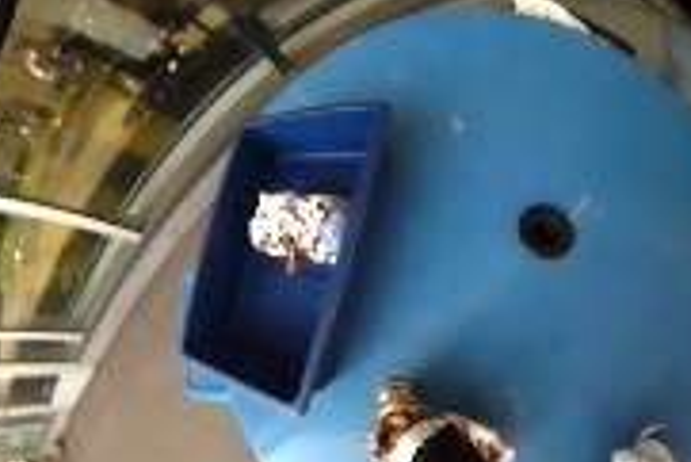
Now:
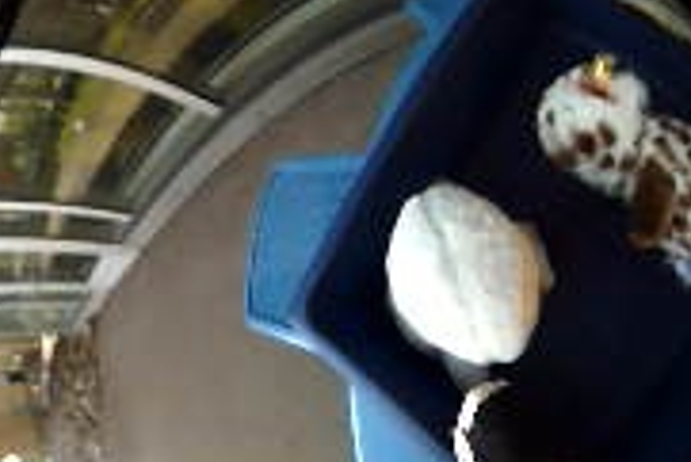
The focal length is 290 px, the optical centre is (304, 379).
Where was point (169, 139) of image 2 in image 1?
[105, 263]
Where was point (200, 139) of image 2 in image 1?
[131, 259]
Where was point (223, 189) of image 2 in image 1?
[156, 300]
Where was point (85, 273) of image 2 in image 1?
[47, 394]
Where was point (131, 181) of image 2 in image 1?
[78, 302]
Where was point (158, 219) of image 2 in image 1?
[106, 336]
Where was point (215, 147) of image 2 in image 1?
[145, 263]
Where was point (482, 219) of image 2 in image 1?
moved
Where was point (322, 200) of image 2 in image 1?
hidden
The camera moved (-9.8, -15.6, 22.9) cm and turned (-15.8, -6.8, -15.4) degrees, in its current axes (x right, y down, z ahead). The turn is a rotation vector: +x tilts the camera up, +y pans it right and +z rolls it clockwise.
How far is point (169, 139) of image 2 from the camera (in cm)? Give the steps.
Match in image 1: (105, 263)
Lens distortion: too large to triangulate
Estimated depth ≈ 130.9 cm
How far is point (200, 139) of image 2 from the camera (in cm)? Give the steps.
Match in image 1: (131, 259)
Lens distortion: too large to triangulate
Estimated depth ≈ 123.1 cm
